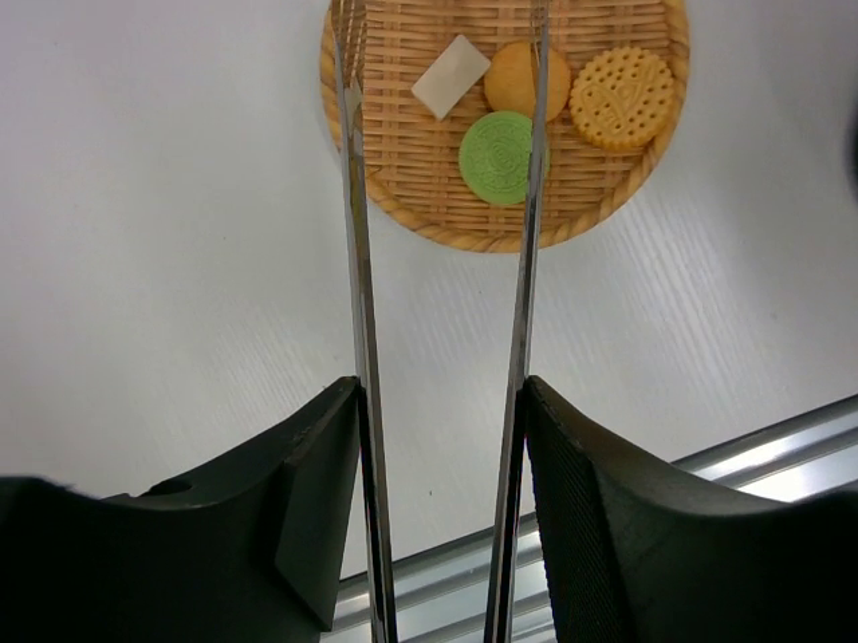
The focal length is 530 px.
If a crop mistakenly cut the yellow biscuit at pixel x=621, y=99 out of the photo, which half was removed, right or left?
Right.
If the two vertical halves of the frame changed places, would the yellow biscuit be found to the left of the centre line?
Yes.
